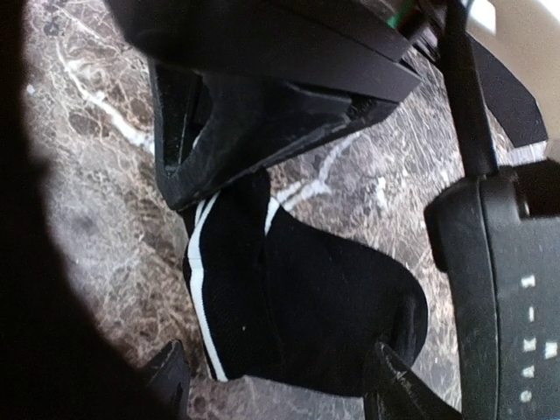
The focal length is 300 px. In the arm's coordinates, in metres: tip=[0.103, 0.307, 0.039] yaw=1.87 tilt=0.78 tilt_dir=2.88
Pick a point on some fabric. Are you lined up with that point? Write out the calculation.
Fabric: at (296, 301)
Going straight down, the gripper lands at: (242, 343)
Gap right in the image ≈ 0.024 m
Gap up in the image ≈ 0.018 m
Image right, in the arm's axes = (cos(yaw), sin(yaw)) = (cos(1.87), sin(1.87)) = (-0.295, 0.956)
Image up, in the arm's axes = (-sin(yaw), cos(yaw)) = (-0.956, -0.295)
Move = gap right × image right + gap up × image up = 0.024 × (-0.295, 0.956) + 0.018 × (-0.956, -0.295) = (-0.024, 0.018) m
New position = tip + move = (0.103, 0.307) + (-0.024, 0.018) = (0.079, 0.325) m
Length of the move = √((-0.024)² + 0.018²) = 0.030 m
Lined up (within 0.02 m)? 0.030 ≥ 0.02, so no
